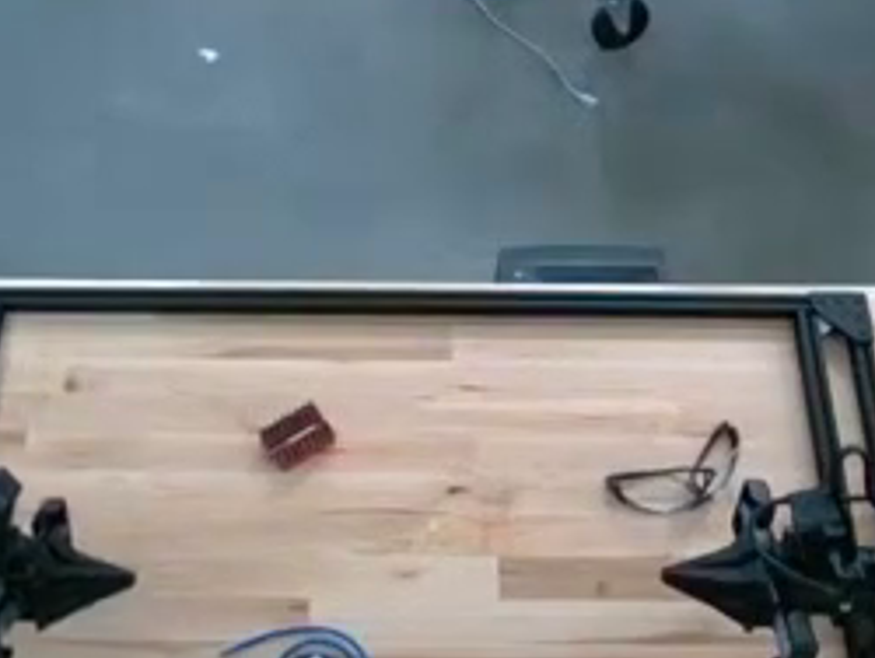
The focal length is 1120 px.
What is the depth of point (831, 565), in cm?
81.1
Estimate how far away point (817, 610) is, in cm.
86.8
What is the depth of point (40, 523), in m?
0.926
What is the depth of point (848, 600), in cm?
85.9
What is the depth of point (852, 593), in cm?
85.7
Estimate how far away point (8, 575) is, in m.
0.838
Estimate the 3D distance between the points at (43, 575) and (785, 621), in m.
0.554
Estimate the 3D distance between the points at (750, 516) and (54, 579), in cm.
56.6
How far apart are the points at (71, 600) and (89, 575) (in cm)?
2.5
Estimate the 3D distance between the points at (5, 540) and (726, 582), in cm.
56.3
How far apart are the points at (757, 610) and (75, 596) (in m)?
0.528
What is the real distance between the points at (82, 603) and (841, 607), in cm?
58.9
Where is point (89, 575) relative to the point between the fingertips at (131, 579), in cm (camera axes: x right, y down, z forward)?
-2.9, -0.4, -1.4
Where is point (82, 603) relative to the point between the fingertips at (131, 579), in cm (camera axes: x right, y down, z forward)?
-3.7, 1.8, -0.7
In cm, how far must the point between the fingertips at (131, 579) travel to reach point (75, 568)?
4.3
